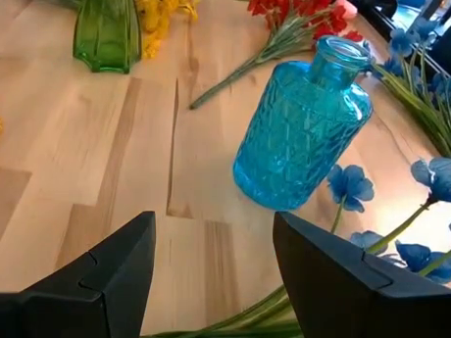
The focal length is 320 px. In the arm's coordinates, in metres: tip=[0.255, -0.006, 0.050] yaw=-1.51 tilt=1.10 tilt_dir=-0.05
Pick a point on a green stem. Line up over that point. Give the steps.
Green stem: pixel (338, 214)
Going straight down, the gripper lands at: (182, 305)
Error right in the picture ≈ 0.111 m
Error up in the picture ≈ 0.069 m
Picture right, in the arm's axes = (cos(yaw), sin(yaw)) = (cos(-1.51), sin(-1.51)) = (0.061, -0.998)
Picture up, in the arm's axes = (-sin(yaw), cos(yaw)) = (0.998, 0.061)
Move = error right × picture right + error up × picture up = 0.111 × (0.061, -0.998) + 0.069 × (0.998, 0.061) = (0.076, -0.107) m
New position = tip + move = (0.255, -0.006) + (0.076, -0.107) = (0.331, -0.113) m
Distance to move = √(0.076² + (-0.107)²) = 0.131 m
Lined up before the move (within 0.02 m)? 0.131 ≥ 0.02, so no
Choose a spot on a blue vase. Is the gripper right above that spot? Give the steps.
Blue vase: pixel (315, 109)
Going straight down, the gripper lands at: (182, 305)
Error right in the picture ≈ 0.058 m
Error up in the picture ≈ 0.082 m
Picture right, in the arm's axes = (cos(yaw), sin(yaw)) = (cos(-1.51), sin(-1.51)) = (0.061, -0.998)
Picture up, in the arm's axes = (-sin(yaw), cos(yaw)) = (0.998, 0.061)
Move = error right × picture right + error up × picture up = 0.058 × (0.061, -0.998) + 0.082 × (0.998, 0.061) = (0.085, -0.053) m
New position = tip + move = (0.255, -0.006) + (0.085, -0.053) = (0.340, -0.059) m
Distance to move = √(0.085² + (-0.053)²) = 0.100 m
Lined up (within 0.02 m)? 0.100 ≥ 0.02, so no
